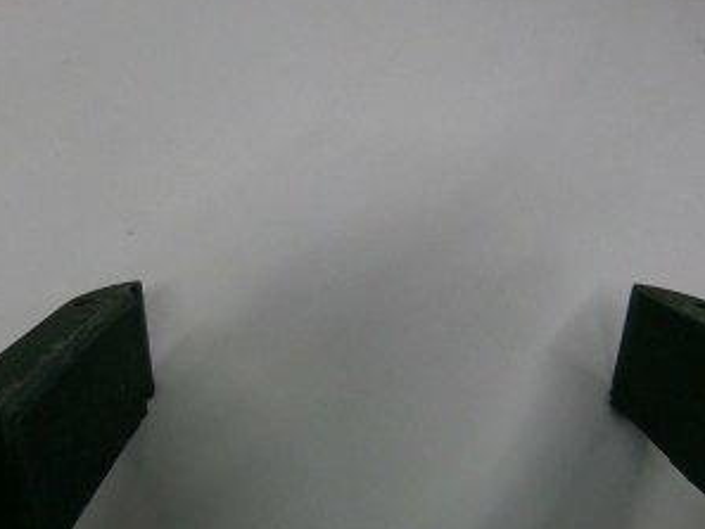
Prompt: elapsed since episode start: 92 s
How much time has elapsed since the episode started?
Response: 92 s have elapsed since the episode started.

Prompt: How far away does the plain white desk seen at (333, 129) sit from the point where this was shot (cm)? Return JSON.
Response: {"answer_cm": 13.2}

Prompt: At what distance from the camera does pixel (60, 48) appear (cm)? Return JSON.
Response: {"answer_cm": 14.3}

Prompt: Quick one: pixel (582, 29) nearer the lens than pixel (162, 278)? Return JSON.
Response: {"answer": false}

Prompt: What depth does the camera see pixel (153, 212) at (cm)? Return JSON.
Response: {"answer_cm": 11.9}

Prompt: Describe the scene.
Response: The camera looks at a plain, pale grey-white surface with soft shadows on it. Two dark gripper fingers come in from the lower left and right edges, spread apart. There is no object between them.

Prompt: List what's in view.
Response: Two gripper fingers, pale surface, soft shadows.

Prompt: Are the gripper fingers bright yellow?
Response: No, they're black or very dark.

